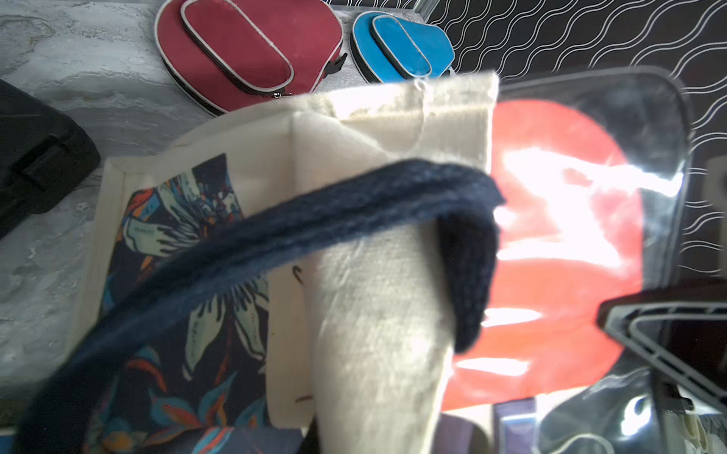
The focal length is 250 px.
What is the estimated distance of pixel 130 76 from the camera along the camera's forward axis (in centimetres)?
29.8

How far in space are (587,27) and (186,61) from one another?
0.688m

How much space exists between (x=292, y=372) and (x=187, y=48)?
394mm

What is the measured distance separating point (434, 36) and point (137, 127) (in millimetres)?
581

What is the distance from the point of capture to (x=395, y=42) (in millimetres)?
497

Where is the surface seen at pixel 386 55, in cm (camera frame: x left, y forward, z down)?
(-5.2, 48.3, -28.9)

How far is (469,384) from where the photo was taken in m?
0.110

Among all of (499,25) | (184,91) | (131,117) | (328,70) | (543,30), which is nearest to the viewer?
(131,117)

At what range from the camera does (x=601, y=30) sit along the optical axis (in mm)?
468

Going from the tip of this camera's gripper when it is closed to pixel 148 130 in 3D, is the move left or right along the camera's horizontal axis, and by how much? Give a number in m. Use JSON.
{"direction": "left", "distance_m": 0.239}

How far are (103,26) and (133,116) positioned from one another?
121 mm

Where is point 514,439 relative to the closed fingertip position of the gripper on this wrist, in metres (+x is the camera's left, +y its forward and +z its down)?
(-0.096, 0.061, 0.078)

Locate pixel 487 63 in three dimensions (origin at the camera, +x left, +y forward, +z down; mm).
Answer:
(-325, 638, -362)

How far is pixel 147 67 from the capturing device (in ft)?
1.016

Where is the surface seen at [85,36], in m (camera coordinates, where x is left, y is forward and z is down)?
(0.314, 0.290, -0.194)

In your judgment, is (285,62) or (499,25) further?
(499,25)

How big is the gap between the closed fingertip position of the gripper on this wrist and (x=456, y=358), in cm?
3.8

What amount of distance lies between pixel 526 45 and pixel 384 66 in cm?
35.1

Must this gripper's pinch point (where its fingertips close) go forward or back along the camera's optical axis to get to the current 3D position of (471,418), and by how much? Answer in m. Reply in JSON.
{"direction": "back", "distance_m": 0.035}

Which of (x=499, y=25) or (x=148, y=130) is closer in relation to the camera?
(x=148, y=130)

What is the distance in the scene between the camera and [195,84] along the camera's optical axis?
12.23 inches

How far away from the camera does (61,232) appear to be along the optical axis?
0.229 metres

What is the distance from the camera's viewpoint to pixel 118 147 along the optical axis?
270mm

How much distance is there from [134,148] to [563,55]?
75.0 centimetres

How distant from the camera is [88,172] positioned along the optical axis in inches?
9.65

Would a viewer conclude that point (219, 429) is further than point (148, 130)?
No

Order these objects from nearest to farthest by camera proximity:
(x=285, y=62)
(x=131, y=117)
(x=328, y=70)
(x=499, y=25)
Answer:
(x=131, y=117) → (x=285, y=62) → (x=328, y=70) → (x=499, y=25)
